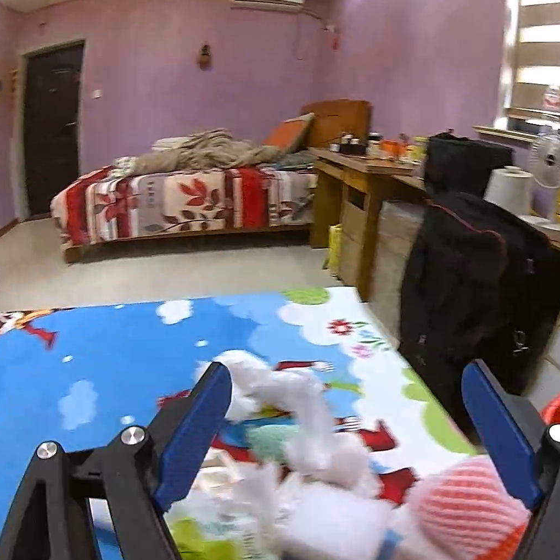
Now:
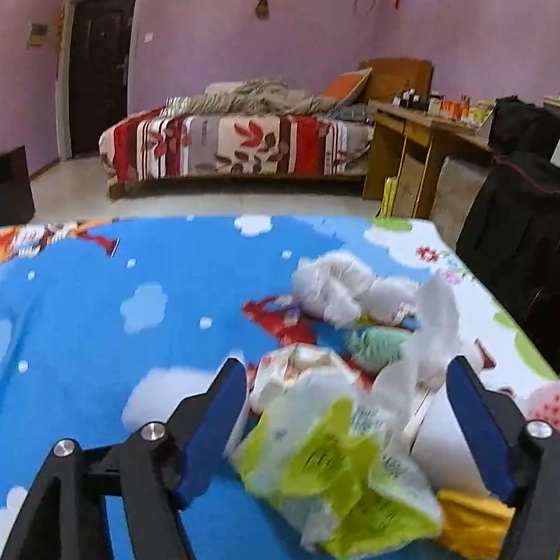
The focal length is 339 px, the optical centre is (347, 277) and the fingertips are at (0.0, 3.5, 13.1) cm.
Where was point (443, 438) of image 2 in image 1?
[312, 535]
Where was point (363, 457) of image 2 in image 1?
[222, 554]
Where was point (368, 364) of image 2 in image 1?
[260, 458]
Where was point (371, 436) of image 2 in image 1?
[228, 539]
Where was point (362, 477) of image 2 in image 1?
out of view
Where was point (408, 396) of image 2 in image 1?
[270, 502]
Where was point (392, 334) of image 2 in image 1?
[282, 429]
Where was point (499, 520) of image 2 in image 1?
out of view
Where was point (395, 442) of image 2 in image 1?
[260, 539]
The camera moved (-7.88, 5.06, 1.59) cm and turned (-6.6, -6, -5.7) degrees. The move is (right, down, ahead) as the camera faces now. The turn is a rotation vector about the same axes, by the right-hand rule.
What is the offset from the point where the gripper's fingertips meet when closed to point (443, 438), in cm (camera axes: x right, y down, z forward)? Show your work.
Match in image 1: (312, 535)
Lens distortion: too large to triangulate
Depth by eye ≈ 16.7 cm
Right of the camera ≈ 5.3 cm
Down from the camera ≈ 8.9 cm
Offset = (right, down, depth) − fingertips = (5.3, 8.9, 16.7) − (0.0, 3.5, 13.1) = (5.3, 5.4, 3.6) cm
Between the fingers? no
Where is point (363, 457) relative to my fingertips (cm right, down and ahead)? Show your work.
Match in image 1: (222, 554)
Lens distortion: too large to triangulate
Depth by eye ≈ 14.2 cm
Right of the camera ≈ 0.7 cm
Down from the camera ≈ 8.4 cm
Offset = (right, down, depth) − fingertips = (0.7, 8.4, 14.2) − (0.0, 3.5, 13.1) = (0.7, 4.9, 1.1) cm
Between the fingers? no
